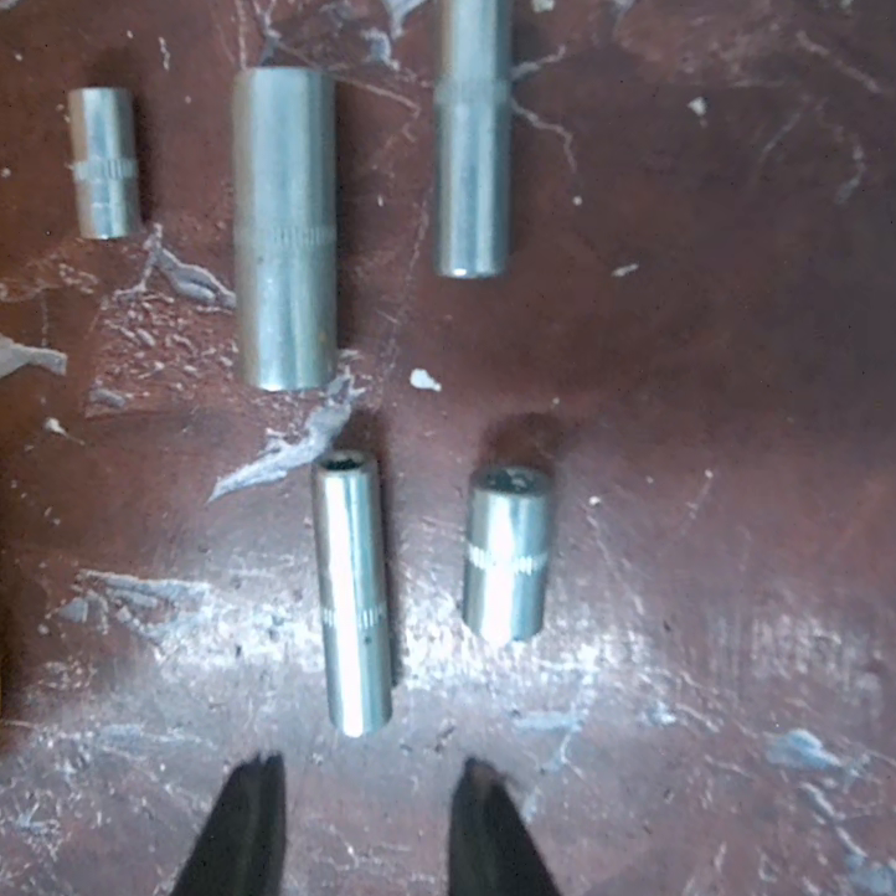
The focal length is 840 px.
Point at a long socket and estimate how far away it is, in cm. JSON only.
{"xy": [282, 109], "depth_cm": 13.0}
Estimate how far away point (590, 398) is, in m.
0.141
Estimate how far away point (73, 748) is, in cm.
18.1
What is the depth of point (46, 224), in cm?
16.0
